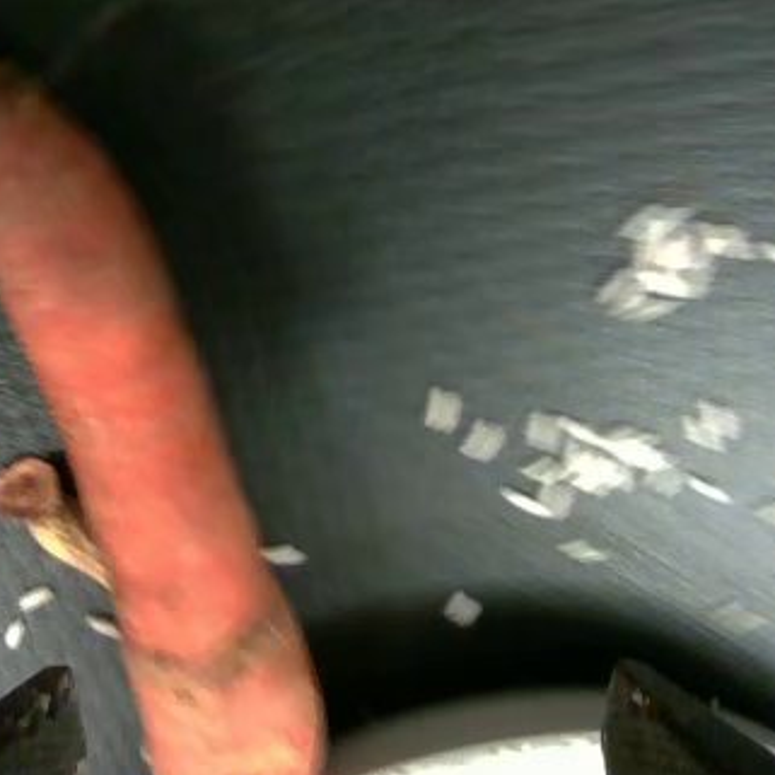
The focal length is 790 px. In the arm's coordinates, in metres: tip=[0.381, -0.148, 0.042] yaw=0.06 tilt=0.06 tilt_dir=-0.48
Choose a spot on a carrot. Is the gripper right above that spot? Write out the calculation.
Carrot: pixel (216, 655)
Spot straight below the gripper: (331, 505)
Gap right in the picture ≈ -0.019 m
Gap up in the picture ≈ -0.012 m
Picture right, in the arm's axes = (cos(yaw), sin(yaw)) = (cos(0.06), sin(0.06)) = (0.998, 0.060)
Picture up, in the arm's axes = (-sin(yaw), cos(yaw)) = (-0.060, 0.998)
Move = gap right × picture right + gap up × picture up = -0.019 × (0.998, 0.060) + (-0.012) × (-0.060, 0.998) = (-0.018, -0.013) m
Target = tip + move = (0.381, -0.148) + (-0.018, -0.013) = (0.363, -0.161) m
Distance to move = √((-0.018)² + (-0.013)²) = 0.022 m
Lined up (within 0.02 m)? 0.022 ≥ 0.02, so no
